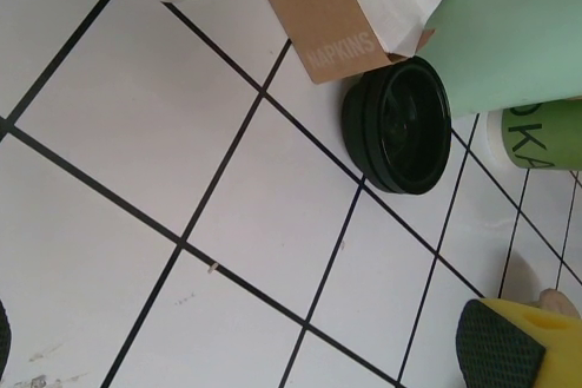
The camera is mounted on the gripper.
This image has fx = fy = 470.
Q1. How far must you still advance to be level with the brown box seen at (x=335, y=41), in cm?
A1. 20

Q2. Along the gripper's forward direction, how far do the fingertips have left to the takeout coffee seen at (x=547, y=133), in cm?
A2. 27

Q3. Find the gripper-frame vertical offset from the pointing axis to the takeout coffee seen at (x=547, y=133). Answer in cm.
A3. 8 down

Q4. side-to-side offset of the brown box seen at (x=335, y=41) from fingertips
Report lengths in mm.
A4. 60 right

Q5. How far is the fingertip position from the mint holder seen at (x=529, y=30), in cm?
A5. 29

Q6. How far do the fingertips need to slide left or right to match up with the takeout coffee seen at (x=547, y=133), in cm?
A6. 25 right

